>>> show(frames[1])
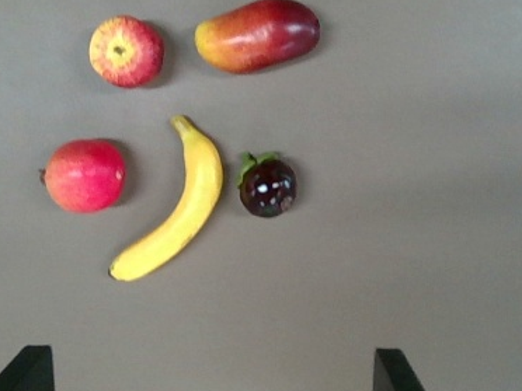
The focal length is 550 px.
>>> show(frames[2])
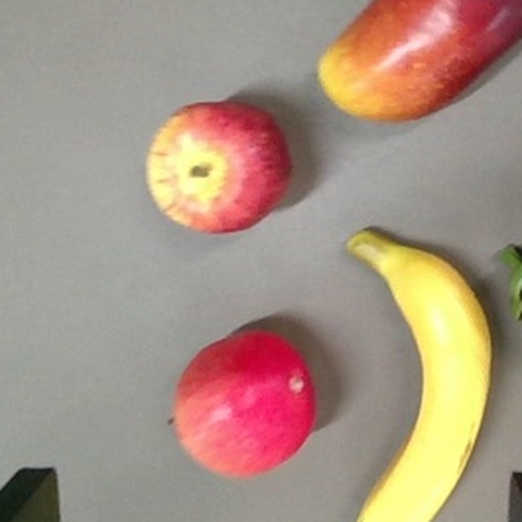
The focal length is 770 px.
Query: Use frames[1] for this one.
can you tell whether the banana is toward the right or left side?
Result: Left
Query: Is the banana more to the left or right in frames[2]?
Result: Right
